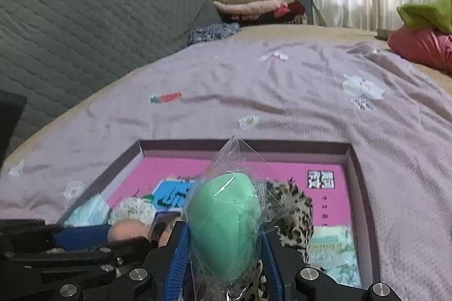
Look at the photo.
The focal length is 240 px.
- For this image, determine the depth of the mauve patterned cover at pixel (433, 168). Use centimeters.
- approx. 22.2 centimeters
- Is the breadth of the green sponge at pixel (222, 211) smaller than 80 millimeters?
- yep
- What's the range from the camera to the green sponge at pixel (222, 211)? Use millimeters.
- approx. 113 millimeters
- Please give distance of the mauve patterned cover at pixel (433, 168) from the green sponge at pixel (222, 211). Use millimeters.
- approx. 286 millimeters
